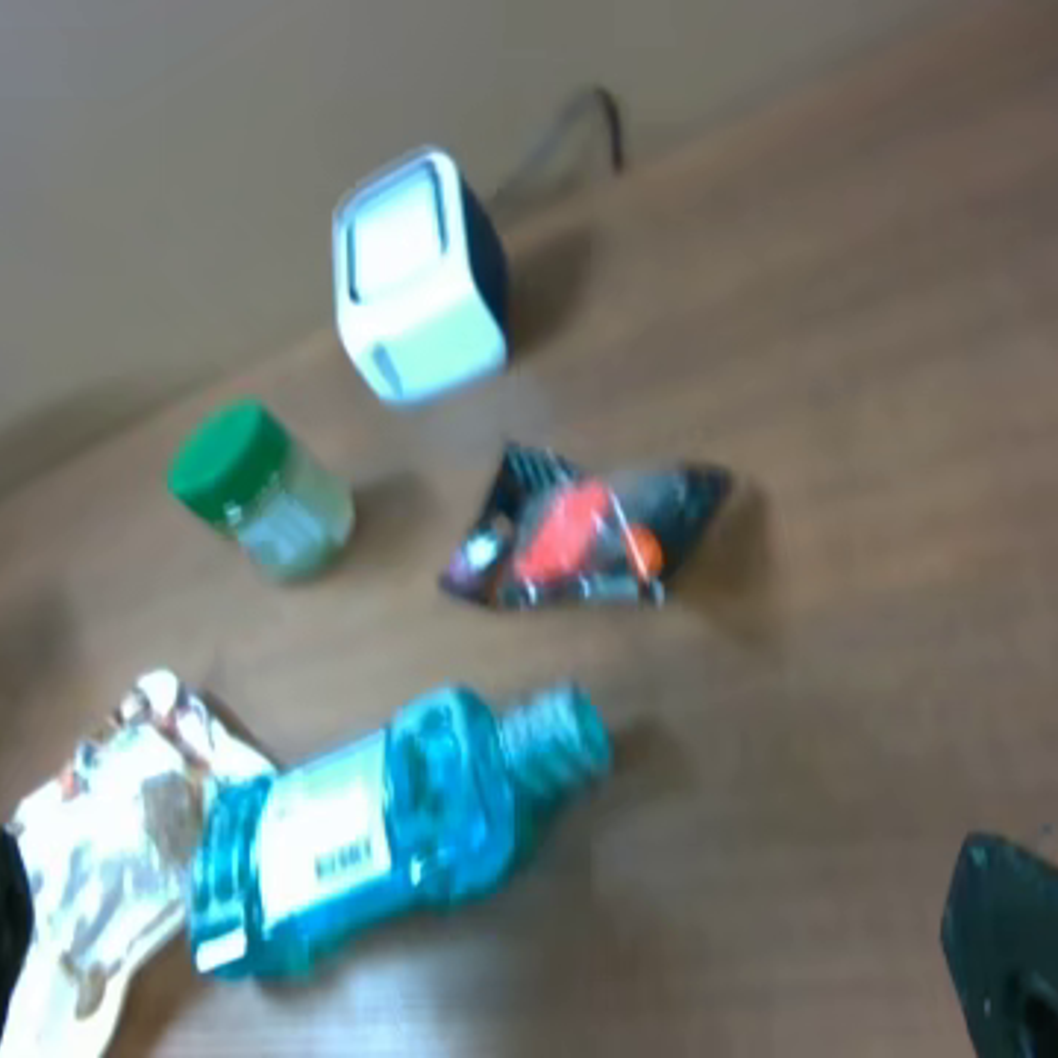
| max dimension of the jar | 10.0 cm |
| object width the jar | 5.7 cm |
| grip width for the mouthwash bottle | 6.6 cm |
